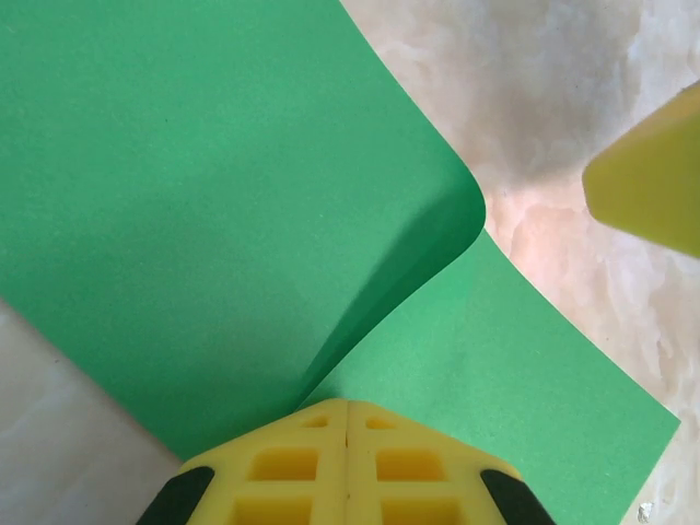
The image puts point [378, 46] at a depth of 11.3 cm.
For the pale marbled table at [568, 97] versus point [290, 473], closer to the camera is point [290, 473].
The actual distance between the pale marbled table at [568, 97] and point [55, 469] is close to 18.0 cm.
Seen from the camera, point [55, 469] lies at a depth of 7.1 cm.
From the lens, point [595, 89] is about 16.3 cm away.
The image puts point [210, 433] at a depth of 8.3 cm.
From the lens, point [260, 217] is about 9.2 cm away.
